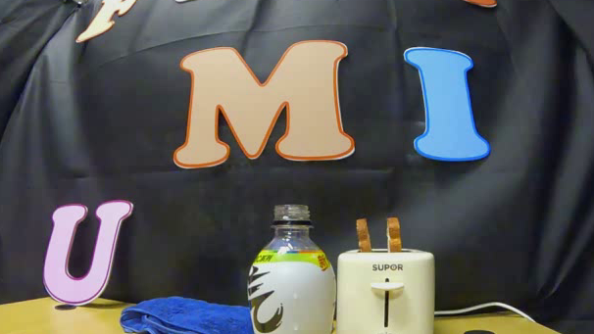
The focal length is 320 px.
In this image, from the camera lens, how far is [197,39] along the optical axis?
757 millimetres

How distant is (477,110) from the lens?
2.336ft

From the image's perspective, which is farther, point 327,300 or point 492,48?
point 492,48

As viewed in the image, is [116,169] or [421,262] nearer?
[421,262]

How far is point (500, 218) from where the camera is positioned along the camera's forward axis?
62.3 centimetres

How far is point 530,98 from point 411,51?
374mm

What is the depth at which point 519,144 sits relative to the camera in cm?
67.9

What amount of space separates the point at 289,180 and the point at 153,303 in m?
0.401

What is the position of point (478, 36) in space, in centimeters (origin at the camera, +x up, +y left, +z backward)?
(48.3, -51.4, -76.7)

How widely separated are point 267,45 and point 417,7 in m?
0.462

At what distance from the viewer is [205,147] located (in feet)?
2.162

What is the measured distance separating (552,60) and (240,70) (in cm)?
90.6

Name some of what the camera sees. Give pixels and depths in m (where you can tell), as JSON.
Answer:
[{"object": "toaster", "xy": [385, 307], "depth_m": 0.327}, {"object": "water bottle", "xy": [291, 321]}]

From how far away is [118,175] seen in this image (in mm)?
746

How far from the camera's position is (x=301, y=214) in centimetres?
23.7

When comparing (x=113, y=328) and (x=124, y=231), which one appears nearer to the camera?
(x=113, y=328)

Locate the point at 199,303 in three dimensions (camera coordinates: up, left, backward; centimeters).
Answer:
(-31.3, 21.4, -58.7)

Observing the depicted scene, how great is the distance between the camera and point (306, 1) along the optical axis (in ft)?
2.536
